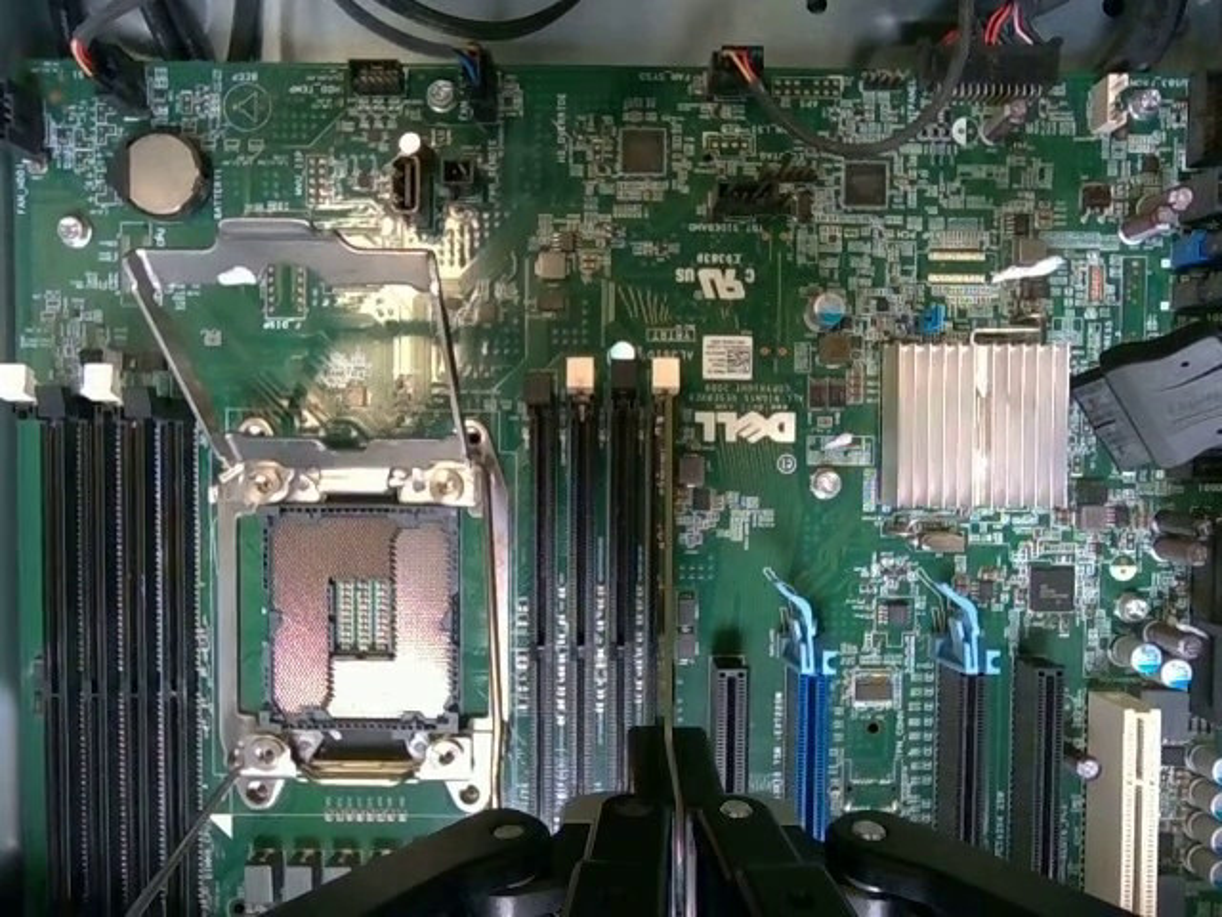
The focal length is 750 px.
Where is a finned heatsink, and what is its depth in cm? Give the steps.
Position in the image: (972, 425)
Endpoints: (883, 426), (1066, 426)
Size in the image = 1066 − 883 = 183 px
True size ≈ 4.5 cm
Distance from the camera = focal length × true size ÷ size in the image = 750 × 4.5 ÷ 183 = 18.4 cm
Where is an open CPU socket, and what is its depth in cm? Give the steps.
Position in the image: (363, 619)
Endpoints: (210, 544), (504, 486)
Size in the image = √((504 − 210)² + (544 − 486)²) = 300 px
True size ≈ 8.0 cm
Distance from the camera = focal length × true size ÷ size in the image = 750 × 8.0 ÷ 300 = 20.0 cm
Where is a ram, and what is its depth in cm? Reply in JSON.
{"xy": [667, 572], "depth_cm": 19.6}
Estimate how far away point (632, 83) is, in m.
0.196
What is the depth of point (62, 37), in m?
0.207
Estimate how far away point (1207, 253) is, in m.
0.189
